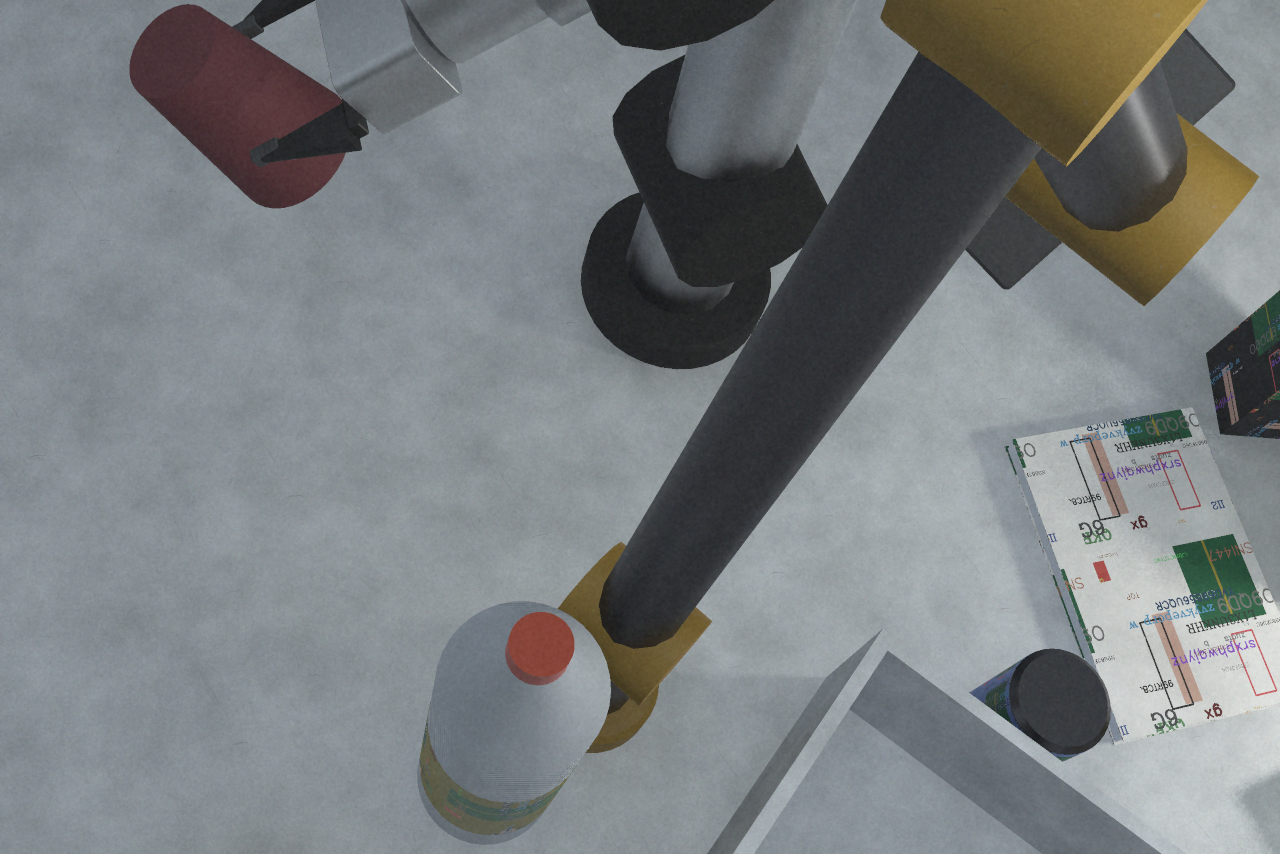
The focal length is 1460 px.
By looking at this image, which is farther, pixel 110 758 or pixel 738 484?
pixel 110 758

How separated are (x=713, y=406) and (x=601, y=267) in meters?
0.459

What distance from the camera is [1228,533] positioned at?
3.568 ft

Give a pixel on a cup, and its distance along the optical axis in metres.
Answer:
(232,101), 0.673 metres

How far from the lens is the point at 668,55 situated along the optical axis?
1.195 metres

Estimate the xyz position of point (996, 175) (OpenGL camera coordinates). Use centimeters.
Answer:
(10.9, 7.7, -44.5)

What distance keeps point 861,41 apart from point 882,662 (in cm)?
57.8

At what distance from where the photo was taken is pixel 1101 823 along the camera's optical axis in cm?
88.6

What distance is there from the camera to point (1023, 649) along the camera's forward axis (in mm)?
1036

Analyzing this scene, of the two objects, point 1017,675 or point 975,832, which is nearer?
point 1017,675

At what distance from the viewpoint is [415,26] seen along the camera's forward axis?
0.654 metres

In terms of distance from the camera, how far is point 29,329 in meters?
1.003

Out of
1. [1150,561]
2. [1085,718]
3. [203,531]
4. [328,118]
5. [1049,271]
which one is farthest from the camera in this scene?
[1049,271]

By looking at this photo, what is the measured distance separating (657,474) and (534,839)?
0.268 metres

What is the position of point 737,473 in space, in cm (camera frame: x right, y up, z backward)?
(4.1, -2.0, -61.9)

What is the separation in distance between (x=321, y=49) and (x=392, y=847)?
1.999 ft

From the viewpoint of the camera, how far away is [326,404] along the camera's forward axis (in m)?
1.019

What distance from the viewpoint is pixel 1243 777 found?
40.40 inches
